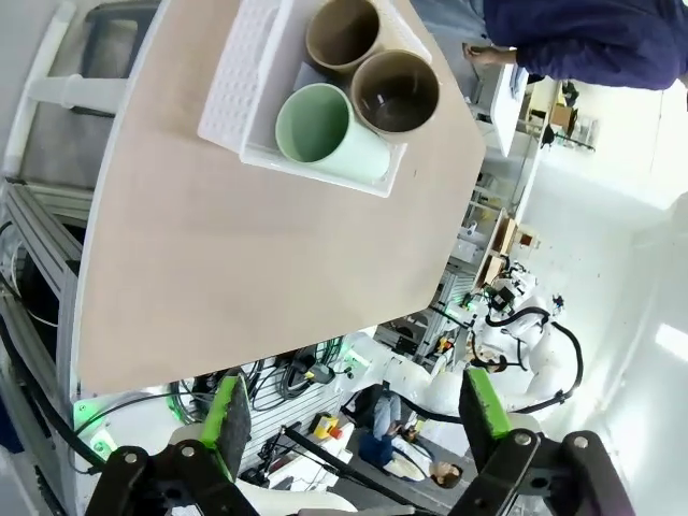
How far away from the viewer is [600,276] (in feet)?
14.438

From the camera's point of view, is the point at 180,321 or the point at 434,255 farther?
the point at 434,255

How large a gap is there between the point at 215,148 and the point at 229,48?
96 millimetres

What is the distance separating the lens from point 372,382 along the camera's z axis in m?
1.180

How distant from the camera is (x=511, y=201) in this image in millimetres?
4314

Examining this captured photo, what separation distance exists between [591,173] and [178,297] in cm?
539.2

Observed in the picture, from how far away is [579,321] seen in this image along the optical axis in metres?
4.573

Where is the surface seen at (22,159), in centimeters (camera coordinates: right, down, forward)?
(-82.0, -26.5, 72.3)

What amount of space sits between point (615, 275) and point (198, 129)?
17.788 ft

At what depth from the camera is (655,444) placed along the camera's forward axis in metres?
2.270

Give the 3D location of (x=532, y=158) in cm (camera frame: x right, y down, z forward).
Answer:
(209.1, -116.1, 386.1)

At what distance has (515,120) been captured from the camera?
1.607m

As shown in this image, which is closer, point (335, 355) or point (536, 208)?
point (335, 355)

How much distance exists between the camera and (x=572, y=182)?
4480mm

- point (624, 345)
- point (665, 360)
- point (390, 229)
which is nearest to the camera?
point (390, 229)

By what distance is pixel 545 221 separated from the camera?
4.752 metres

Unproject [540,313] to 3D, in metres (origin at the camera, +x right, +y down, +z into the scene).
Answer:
(0.701, 0.178, 1.263)

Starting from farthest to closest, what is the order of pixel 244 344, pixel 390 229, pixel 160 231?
pixel 390 229
pixel 244 344
pixel 160 231

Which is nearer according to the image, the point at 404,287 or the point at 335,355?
the point at 404,287

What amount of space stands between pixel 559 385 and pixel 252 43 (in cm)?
118.2

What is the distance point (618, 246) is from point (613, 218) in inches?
14.67

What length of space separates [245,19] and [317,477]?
52.58 inches

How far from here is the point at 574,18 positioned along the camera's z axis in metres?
0.696
